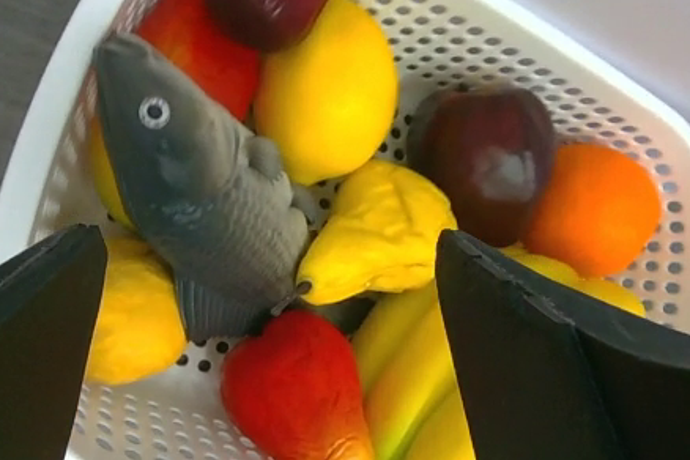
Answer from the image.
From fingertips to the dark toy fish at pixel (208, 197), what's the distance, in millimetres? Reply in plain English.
The separation between the fingertips and the dark toy fish at pixel (208, 197) measures 68 millimetres.
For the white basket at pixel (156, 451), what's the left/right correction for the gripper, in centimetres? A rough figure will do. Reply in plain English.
The sideways correction needed to align the end effector with the white basket at pixel (156, 451) is 4 centimetres left.
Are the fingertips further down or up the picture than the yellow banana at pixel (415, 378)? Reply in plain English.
In the picture, the fingertips appear further up.
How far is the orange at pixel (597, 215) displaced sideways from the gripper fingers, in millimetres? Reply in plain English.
Compared with the fingertips, the orange at pixel (597, 215) sits off to the side by 168 millimetres right.
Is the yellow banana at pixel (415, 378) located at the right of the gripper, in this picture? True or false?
true
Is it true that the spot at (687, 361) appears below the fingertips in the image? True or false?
True.
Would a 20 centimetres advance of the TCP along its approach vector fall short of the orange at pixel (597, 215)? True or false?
false
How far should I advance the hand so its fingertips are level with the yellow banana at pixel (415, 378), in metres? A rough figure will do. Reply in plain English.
Along where the gripper points, the separation between its tips and the yellow banana at pixel (415, 378) is 0.02 metres.
